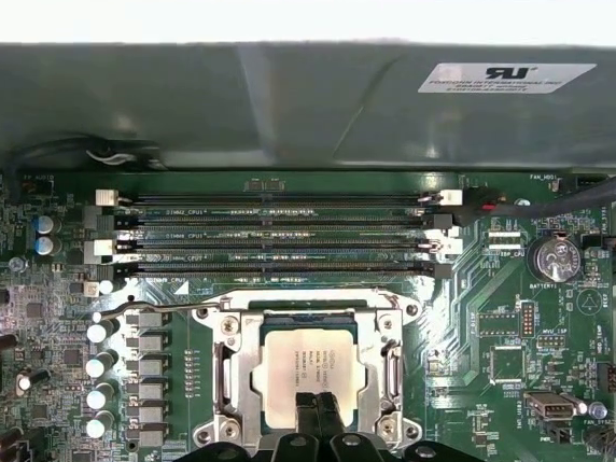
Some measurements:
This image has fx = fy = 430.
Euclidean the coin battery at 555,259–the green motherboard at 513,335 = 4.0 cm
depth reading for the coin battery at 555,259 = 19.3 cm
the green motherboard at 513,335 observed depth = 19.8 cm
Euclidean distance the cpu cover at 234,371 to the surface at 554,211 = 13.8 cm
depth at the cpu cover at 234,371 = 18.2 cm
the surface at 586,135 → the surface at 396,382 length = 12.1 cm
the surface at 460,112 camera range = 11.2 cm
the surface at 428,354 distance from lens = 19.5 cm
